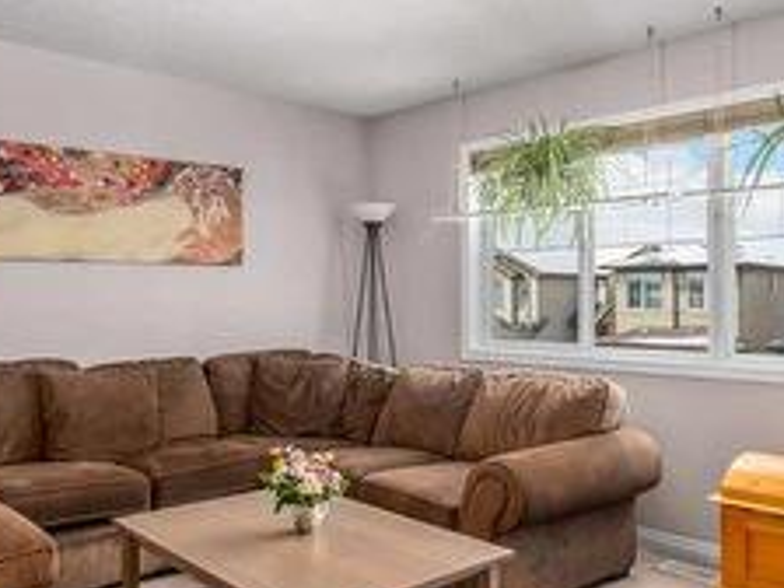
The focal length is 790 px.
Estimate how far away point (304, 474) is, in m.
2.508
